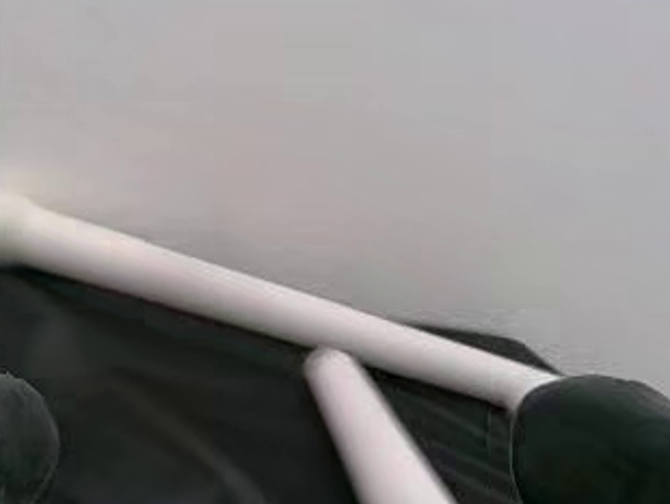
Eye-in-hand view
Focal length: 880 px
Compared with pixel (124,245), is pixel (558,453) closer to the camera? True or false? True
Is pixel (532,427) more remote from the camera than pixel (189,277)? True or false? False
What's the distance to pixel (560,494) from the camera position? About 0.090 m
